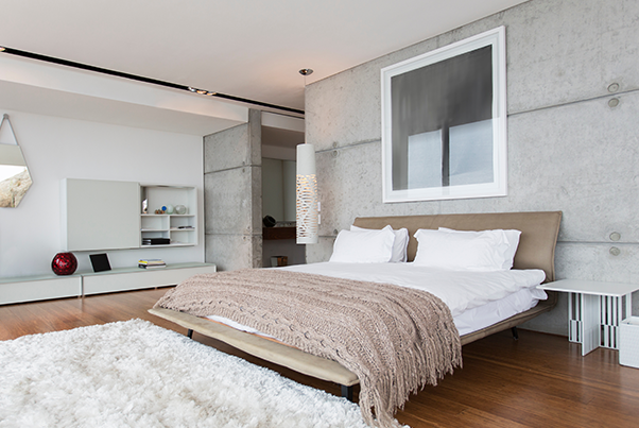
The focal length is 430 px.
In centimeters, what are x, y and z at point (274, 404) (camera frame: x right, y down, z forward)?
(-22, 94, 208)

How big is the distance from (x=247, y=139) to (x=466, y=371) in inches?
192

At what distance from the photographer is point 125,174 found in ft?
21.6

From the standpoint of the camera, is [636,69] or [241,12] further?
[241,12]

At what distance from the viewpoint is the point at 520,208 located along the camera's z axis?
146 inches

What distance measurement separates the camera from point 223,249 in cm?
703

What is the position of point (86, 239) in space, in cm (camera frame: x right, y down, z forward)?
(-324, 35, 583)

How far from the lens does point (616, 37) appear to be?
10.6 feet

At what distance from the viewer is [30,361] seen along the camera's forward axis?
274 centimetres

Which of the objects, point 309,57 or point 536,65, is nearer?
point 536,65

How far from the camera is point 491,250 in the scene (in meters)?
3.36

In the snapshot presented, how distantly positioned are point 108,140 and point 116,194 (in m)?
0.92

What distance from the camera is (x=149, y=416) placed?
1.90 m

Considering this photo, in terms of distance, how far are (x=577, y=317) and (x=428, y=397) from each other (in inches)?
63.7

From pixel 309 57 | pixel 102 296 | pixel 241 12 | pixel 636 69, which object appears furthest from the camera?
pixel 102 296

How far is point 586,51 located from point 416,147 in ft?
5.21

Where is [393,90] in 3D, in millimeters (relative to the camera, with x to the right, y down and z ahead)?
(788, -1321, 4669)

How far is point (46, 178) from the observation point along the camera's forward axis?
581 cm

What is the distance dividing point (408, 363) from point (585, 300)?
1761mm

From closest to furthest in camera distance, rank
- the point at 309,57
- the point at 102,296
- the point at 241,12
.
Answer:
the point at 241,12 < the point at 309,57 < the point at 102,296

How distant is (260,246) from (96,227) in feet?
7.68

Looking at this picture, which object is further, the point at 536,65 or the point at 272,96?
the point at 272,96

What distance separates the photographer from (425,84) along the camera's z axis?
4389mm
